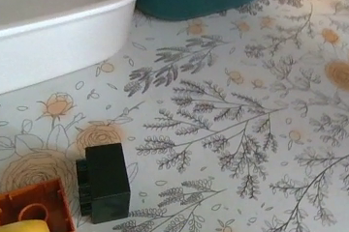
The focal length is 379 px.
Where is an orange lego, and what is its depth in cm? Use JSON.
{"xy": [34, 209], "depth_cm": 18.4}
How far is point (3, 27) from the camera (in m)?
0.195
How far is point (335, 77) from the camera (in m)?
0.341
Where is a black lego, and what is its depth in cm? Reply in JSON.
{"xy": [105, 182], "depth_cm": 19.0}
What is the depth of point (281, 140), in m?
0.277
